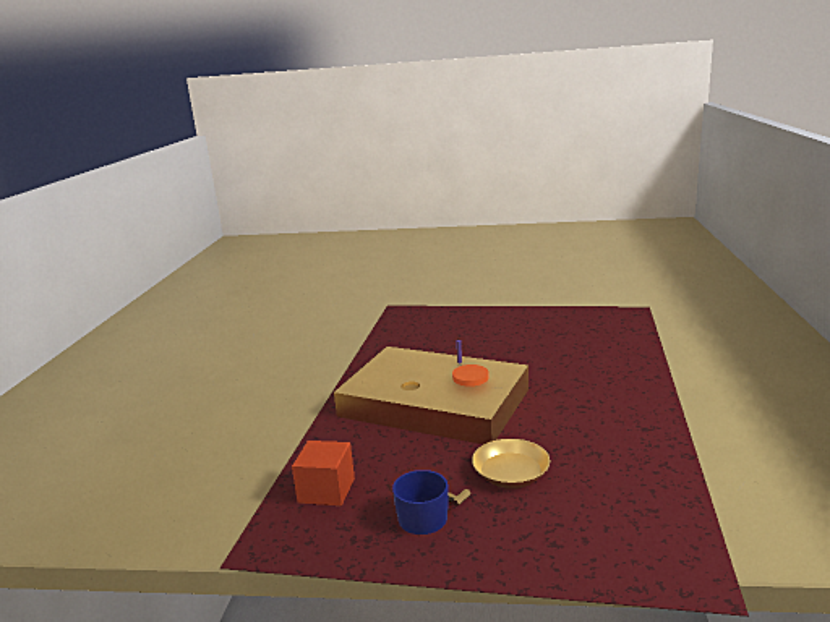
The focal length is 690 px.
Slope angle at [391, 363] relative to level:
0°
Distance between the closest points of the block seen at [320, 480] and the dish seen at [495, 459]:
118 mm
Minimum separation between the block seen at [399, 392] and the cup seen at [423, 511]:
109 mm
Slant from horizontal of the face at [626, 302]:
1°
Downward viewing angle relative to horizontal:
21°
